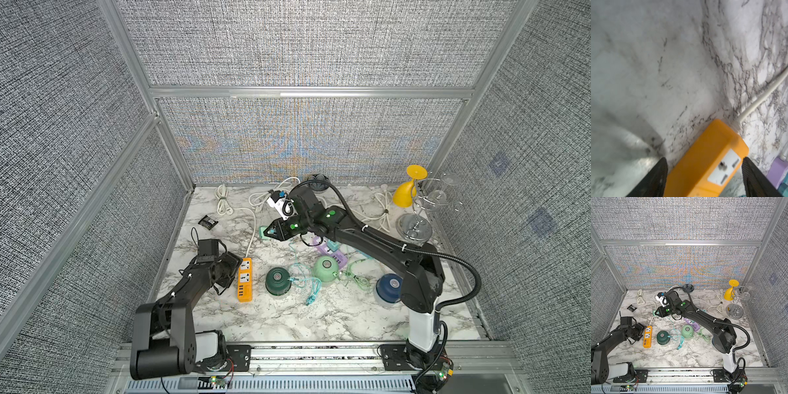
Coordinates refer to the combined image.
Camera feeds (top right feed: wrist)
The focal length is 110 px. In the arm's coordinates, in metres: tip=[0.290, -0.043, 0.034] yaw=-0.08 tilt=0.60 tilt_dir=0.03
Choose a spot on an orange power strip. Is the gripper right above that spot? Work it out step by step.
Orange power strip: pixel (708, 153)
Going straight down, the gripper lands at: (691, 146)
Error right in the image ≈ 0.010 m
Error up in the image ≈ 0.000 m
Image right, in the arm's axes = (cos(yaw), sin(yaw)) = (cos(-0.08), sin(-0.08)) = (0.997, -0.080)
Image up, in the arm's axes = (-sin(yaw), cos(yaw)) = (0.080, 0.997)
Move = error right · image right + error up · image up = 0.010 · (0.997, -0.080) + 0.000 · (0.080, 0.997) = (0.010, -0.001) m
Target = tip + move = (0.290, -0.043) + (0.010, -0.001) = (0.300, -0.044) m
Distance to move = √(0.010² + (-0.001)²) = 0.010 m
Lined up (within 0.02 m)? 0.010 < 0.02, so yes
